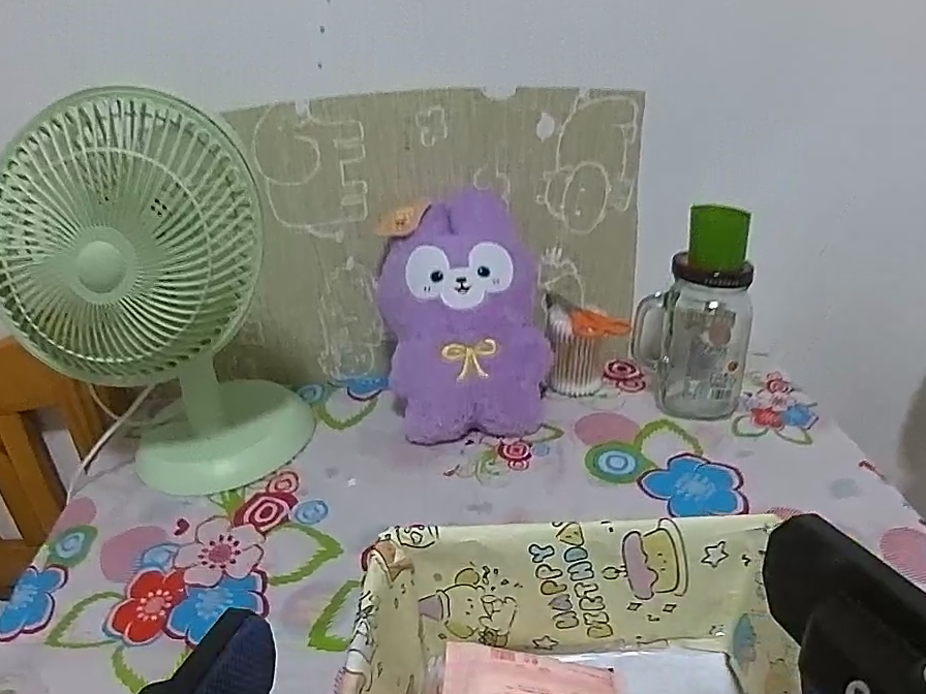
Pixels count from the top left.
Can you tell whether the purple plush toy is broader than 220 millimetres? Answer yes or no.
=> No.
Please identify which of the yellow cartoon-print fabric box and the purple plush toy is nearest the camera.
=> The yellow cartoon-print fabric box.
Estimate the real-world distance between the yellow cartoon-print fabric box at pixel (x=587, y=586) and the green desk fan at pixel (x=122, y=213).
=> 339 millimetres.
